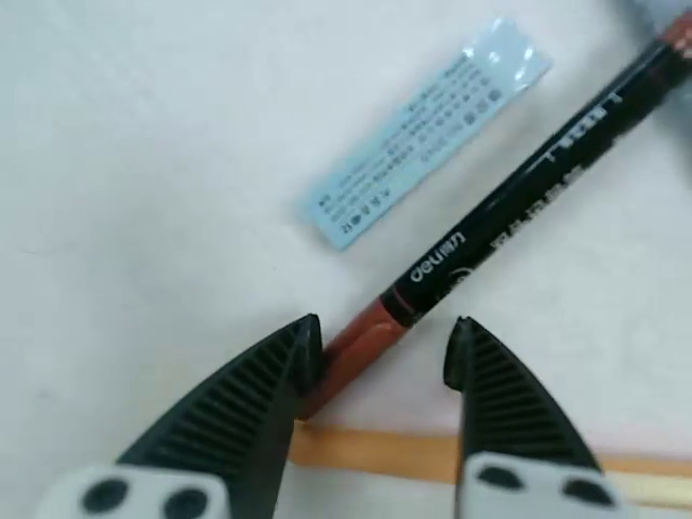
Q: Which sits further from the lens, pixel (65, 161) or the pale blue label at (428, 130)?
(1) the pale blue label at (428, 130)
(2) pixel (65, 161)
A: (2) pixel (65, 161)
